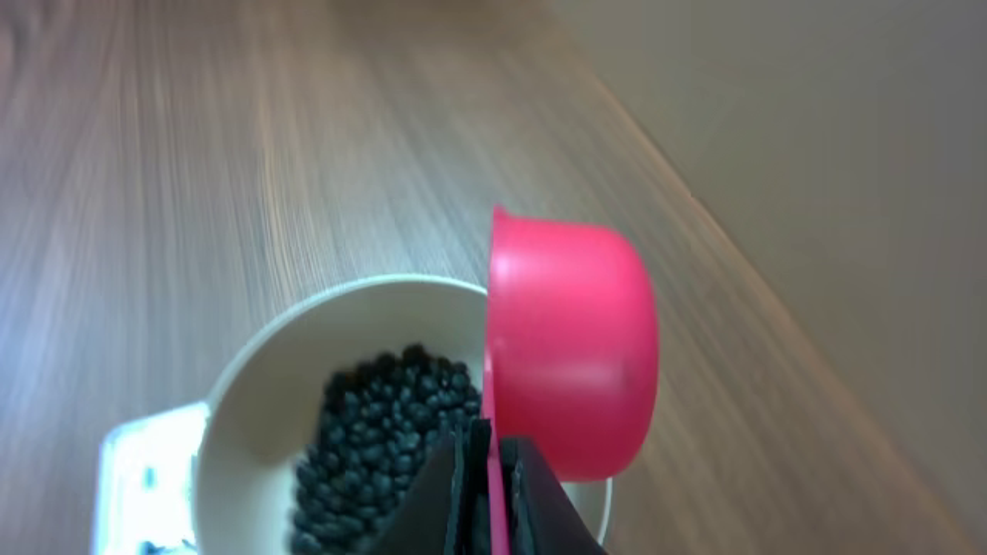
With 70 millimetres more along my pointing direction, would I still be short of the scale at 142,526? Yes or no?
yes

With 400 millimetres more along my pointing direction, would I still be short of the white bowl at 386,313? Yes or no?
no

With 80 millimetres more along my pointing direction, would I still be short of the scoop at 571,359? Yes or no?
no

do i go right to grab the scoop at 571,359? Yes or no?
yes

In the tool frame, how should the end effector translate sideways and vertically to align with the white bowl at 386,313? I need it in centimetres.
5.5 to the left, 5.7 down

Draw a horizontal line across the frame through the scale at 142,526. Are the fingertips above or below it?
above

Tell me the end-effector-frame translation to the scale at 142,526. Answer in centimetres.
17.6 to the left, 14.8 down, 10.3 forward

